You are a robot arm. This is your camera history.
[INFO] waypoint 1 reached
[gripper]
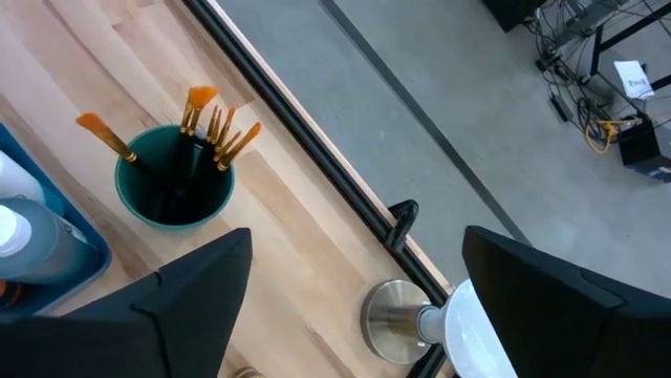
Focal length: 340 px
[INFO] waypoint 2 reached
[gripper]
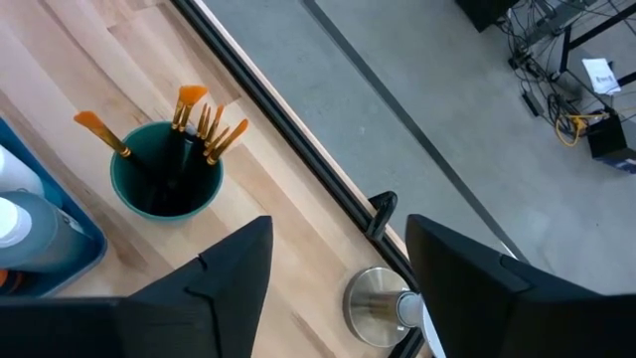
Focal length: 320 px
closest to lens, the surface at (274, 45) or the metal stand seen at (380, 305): the metal stand seen at (380, 305)
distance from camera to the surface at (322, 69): 1.63m
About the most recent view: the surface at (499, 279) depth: 0.06m
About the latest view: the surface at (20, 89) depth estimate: 0.35m
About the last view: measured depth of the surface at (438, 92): 1.93m
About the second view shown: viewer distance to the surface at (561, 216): 2.02m
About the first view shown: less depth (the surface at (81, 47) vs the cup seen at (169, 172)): the cup seen at (169, 172)
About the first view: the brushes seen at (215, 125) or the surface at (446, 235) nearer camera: the brushes seen at (215, 125)
